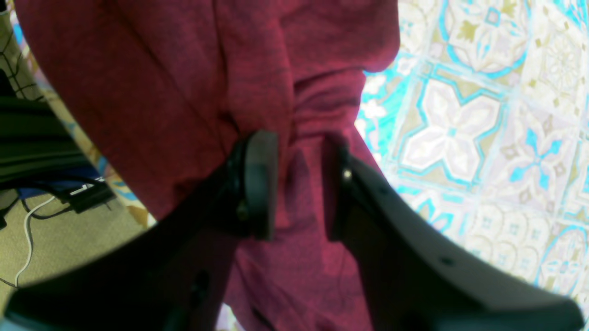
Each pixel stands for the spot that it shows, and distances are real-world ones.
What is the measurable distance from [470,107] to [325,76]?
0.124m

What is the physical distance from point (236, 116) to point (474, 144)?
179mm

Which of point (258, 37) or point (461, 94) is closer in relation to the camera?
point (258, 37)

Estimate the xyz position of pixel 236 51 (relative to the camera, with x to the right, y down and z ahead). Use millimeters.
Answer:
(-29, -58, 127)

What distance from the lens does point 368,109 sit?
17.0cm

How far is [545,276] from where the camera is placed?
22.5 centimetres

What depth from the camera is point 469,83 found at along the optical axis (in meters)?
0.184

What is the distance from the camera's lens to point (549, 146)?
20.9cm

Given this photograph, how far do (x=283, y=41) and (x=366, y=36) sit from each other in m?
0.049

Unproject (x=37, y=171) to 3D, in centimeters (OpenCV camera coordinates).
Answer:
(-26.8, 0.6, 25.9)

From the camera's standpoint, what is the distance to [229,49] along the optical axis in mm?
127

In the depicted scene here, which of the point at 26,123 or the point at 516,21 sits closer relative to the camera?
the point at 516,21

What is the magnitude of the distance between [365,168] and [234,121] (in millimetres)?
75

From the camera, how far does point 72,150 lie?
0.266 meters

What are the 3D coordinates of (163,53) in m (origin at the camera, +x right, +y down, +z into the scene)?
(-0.068, -0.058, 0.129)

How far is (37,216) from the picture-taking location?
75.9 centimetres

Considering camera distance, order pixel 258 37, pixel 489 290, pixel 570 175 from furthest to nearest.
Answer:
pixel 570 175 > pixel 258 37 > pixel 489 290

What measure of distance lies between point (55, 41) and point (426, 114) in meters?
0.222

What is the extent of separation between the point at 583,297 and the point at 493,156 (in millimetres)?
192

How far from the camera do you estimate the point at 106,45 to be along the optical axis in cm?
12.6

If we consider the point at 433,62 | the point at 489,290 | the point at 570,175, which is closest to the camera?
the point at 489,290

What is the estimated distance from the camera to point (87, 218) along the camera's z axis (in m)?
0.785
